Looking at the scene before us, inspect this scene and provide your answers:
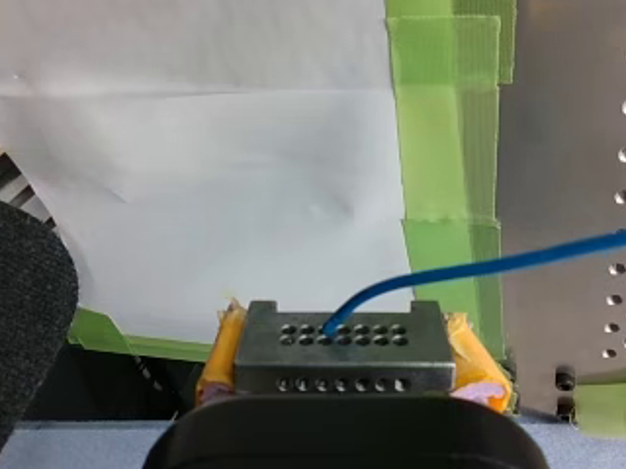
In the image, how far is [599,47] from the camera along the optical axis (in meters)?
0.195

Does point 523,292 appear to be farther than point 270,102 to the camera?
Yes

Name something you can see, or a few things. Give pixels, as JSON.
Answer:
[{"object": "blue cable", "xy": [544, 256]}]

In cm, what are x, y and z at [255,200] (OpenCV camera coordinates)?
(-3.0, -1.8, 30.5)

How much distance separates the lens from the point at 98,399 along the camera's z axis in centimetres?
78.1

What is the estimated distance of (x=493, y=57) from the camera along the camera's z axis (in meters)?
0.209

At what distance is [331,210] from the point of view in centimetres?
28.8

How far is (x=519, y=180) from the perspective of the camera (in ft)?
0.789

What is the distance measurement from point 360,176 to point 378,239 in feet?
0.126

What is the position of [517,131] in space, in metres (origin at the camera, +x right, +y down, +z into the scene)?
(0.079, -0.039, 0.226)

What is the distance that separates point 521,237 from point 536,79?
78mm

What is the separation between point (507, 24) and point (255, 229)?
0.170 meters

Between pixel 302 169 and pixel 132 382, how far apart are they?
25.21 inches

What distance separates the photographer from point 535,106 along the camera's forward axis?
0.710ft

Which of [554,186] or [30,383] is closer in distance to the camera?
[554,186]

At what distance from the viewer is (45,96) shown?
32.7cm

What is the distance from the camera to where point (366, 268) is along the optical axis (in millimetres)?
307

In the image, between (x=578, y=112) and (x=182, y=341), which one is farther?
(x=182, y=341)
